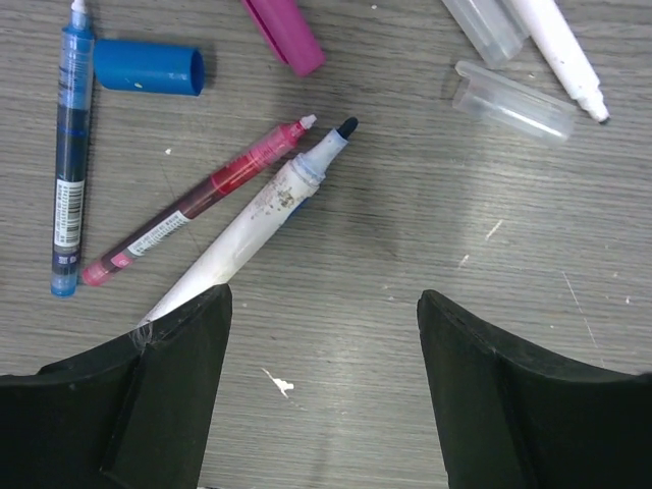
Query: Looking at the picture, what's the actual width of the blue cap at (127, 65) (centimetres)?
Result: 1.4
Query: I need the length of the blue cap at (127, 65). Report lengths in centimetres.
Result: 3.3
